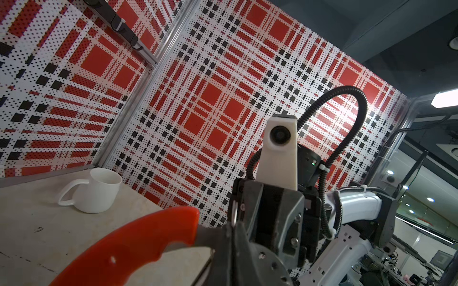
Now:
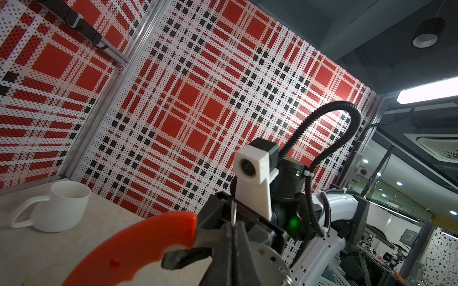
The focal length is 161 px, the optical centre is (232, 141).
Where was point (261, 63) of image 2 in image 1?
[283, 64]
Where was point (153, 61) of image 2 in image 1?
[180, 62]
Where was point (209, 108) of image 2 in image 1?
[230, 107]
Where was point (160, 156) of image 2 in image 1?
[182, 152]
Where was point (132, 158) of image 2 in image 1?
[157, 153]
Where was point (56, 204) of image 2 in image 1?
[94, 188]
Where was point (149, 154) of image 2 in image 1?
[172, 149]
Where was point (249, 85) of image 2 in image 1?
[270, 86]
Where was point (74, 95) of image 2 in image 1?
[110, 92]
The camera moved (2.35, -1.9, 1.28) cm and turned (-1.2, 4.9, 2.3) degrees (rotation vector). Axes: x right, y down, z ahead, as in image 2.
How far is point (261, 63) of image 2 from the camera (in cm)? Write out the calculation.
In image 1: (283, 64)
Lens distortion: small, but non-square pixels can throw off triangulation
Depth by eye ≈ 69.4 cm
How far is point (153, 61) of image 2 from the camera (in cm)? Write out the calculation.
In image 1: (180, 62)
Lens distortion: small, but non-square pixels can throw off triangulation
Depth by eye ≈ 65.0 cm
